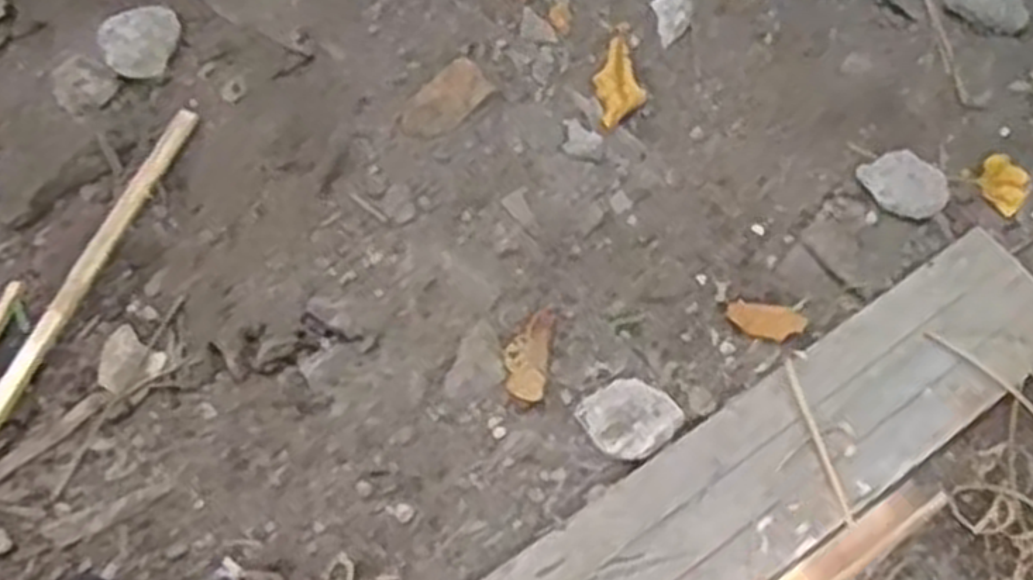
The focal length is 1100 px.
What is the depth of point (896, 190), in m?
0.880
